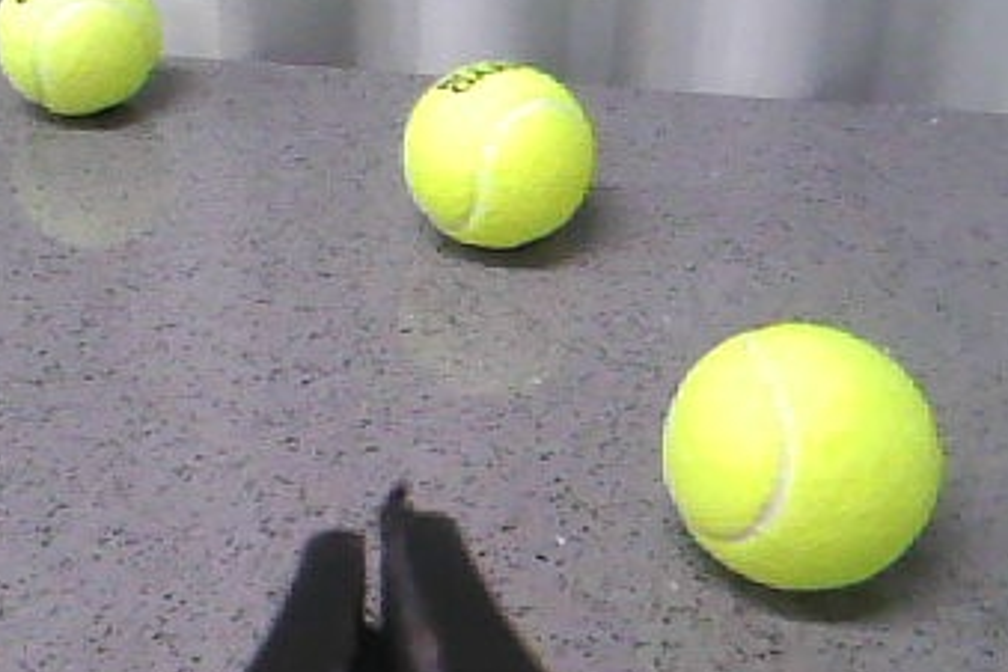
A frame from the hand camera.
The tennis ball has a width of 6.8 cm.
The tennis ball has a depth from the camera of 34.2 cm.
